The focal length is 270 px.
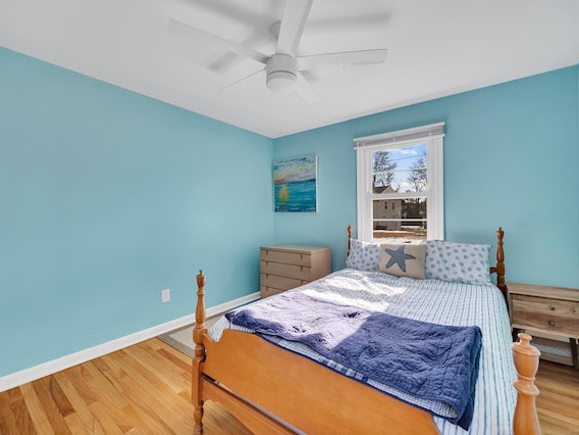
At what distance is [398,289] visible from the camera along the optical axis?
2092 mm

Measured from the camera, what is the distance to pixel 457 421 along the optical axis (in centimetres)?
76

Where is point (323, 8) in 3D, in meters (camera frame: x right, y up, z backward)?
(0.20, 1.19, -1.52)

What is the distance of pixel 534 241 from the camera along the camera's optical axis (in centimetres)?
226

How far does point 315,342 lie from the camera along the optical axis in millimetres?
1131

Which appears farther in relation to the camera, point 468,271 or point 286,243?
point 286,243

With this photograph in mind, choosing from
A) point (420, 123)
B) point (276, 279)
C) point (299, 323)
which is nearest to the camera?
point (299, 323)

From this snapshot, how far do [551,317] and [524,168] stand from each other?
122 centimetres

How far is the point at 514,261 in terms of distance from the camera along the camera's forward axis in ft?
7.66

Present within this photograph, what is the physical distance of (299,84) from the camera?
1812mm

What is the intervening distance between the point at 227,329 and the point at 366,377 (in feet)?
2.54

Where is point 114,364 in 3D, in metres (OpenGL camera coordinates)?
(-1.43, -1.20, -2.24)

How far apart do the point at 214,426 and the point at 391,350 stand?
121 cm

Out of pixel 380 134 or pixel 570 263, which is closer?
pixel 570 263

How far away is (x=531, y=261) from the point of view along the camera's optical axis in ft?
7.44

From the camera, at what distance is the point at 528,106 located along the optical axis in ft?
7.42

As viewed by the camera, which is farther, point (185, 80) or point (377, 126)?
point (377, 126)

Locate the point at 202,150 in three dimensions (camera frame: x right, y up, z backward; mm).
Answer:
(-1017, 783, -3177)

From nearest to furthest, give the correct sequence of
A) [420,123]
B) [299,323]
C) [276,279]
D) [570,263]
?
[299,323] → [570,263] → [420,123] → [276,279]

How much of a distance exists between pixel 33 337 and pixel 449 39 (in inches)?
144

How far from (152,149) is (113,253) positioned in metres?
1.06

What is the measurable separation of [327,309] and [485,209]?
1.95 meters

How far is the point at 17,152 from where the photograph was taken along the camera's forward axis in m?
2.01
